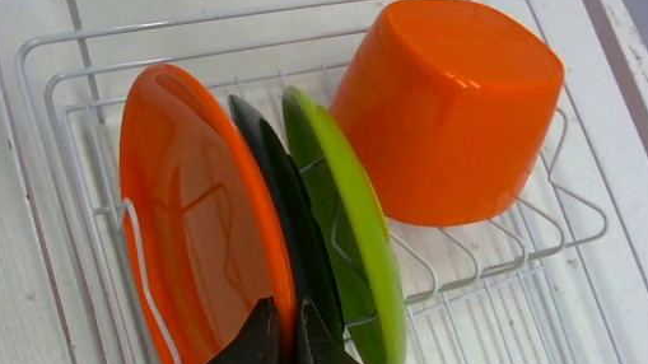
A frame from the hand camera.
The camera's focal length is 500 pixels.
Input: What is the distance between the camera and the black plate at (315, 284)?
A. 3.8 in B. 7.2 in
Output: B. 7.2 in
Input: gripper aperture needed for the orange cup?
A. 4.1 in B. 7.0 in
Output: A. 4.1 in
